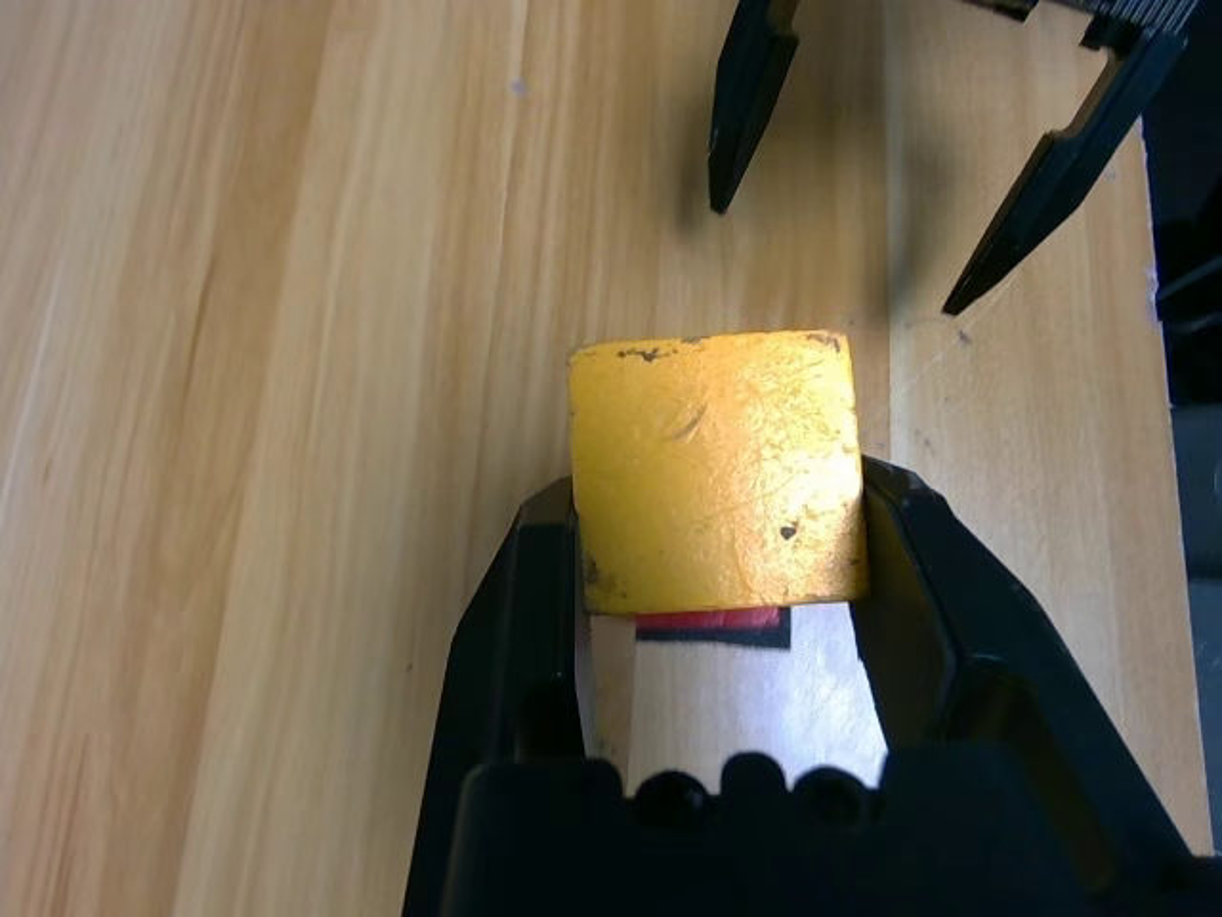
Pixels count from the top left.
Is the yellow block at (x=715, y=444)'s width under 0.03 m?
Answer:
No.
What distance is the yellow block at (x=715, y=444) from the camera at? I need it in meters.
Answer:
0.115 m.
